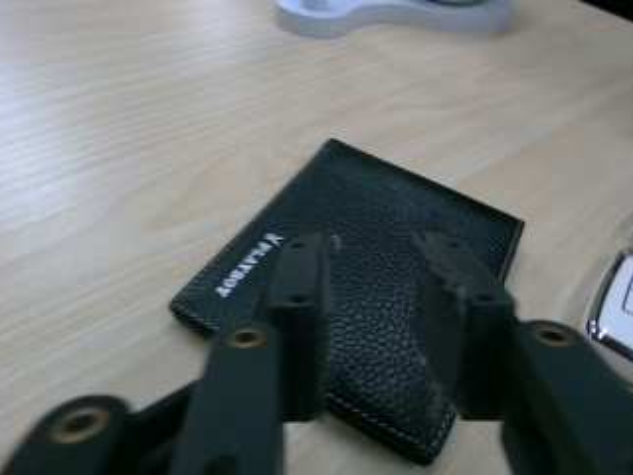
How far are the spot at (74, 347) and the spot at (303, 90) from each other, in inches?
7.6 inches
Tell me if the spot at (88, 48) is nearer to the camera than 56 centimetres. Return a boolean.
true
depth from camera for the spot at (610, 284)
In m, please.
0.168 metres
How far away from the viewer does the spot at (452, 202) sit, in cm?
18.8 centimetres
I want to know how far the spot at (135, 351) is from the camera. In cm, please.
14.4 centimetres
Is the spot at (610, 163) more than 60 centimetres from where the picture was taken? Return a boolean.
false
